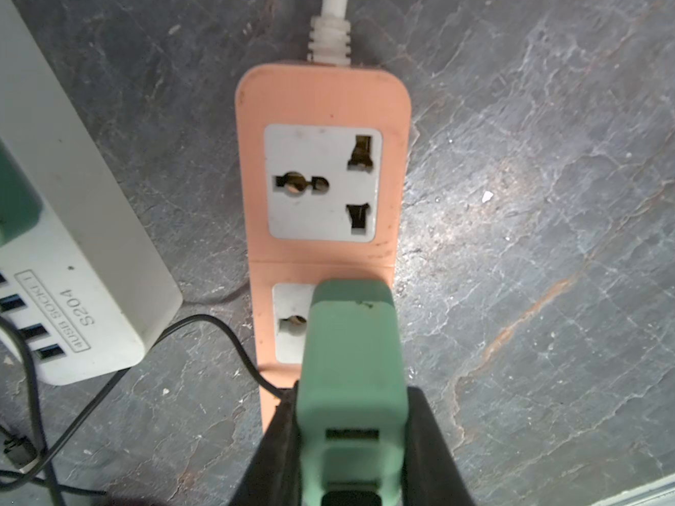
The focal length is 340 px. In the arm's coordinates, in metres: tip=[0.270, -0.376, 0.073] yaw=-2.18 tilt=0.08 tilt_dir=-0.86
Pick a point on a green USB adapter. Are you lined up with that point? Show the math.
Green USB adapter: at (353, 351)
Going straight down, the gripper lands at: (351, 417)
Gap right in the picture ~ 0.001 m
Gap up in the picture ~ 0.020 m
Picture right, in the arm's axes = (cos(yaw), sin(yaw)) = (cos(-2.18), sin(-2.18)) = (-0.572, -0.820)
Picture up, in the arm's axes = (-sin(yaw), cos(yaw)) = (0.820, -0.572)
Move = gap right * picture right + gap up * picture up = 0.001 * (-0.572, -0.820) + 0.020 * (0.820, -0.572) = (0.016, -0.012) m
Target = tip + move = (0.270, -0.376) + (0.016, -0.012) = (0.286, -0.388) m
Length of the move = sqrt(0.016**2 + (-0.012)**2) = 0.02000 m
Lined up (within 0.02 m)? 0.02000 >= 0.02, so no
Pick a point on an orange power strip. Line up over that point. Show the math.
Orange power strip: at (323, 96)
Going straight down, the gripper lands at: (351, 417)
Gap right in the picture ~ -0.007 m
Gap up in the picture ~ 0.077 m
Picture right, in the arm's axes = (cos(yaw), sin(yaw)) = (cos(-2.18), sin(-2.18)) = (-0.572, -0.820)
Picture up, in the arm's axes = (-sin(yaw), cos(yaw)) = (0.820, -0.572)
Move = gap right * picture right + gap up * picture up = -0.007 * (-0.572, -0.820) + 0.077 * (0.820, -0.572) = (0.067, -0.038) m
Target = tip + move = (0.270, -0.376) + (0.067, -0.038) = (0.337, -0.414) m
Length of the move = sqrt(0.067**2 + (-0.038)**2) = 0.077 m
Lined up already (within 0.02 m)? 0.077 >= 0.02, so no
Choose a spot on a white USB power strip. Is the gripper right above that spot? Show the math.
White USB power strip: at (80, 265)
Going straight down, the gripper lands at: (351, 417)
Gap right in the picture ~ -0.087 m
Gap up in the picture ~ 0.030 m
Picture right, in the arm's axes = (cos(yaw), sin(yaw)) = (cos(-2.18), sin(-2.18)) = (-0.572, -0.820)
Picture up, in the arm's axes = (-sin(yaw), cos(yaw)) = (0.820, -0.572)
Move = gap right * picture right + gap up * picture up = -0.087 * (-0.572, -0.820) + 0.030 * (0.820, -0.572) = (0.074, 0.054) m
Target = tip + move = (0.270, -0.376) + (0.074, 0.054) = (0.344, -0.322) m
Length of the move = sqrt(0.074**2 + 0.054**2) = 0.092 m
Lined up (within 0.02 m)? 0.092 >= 0.02, so no
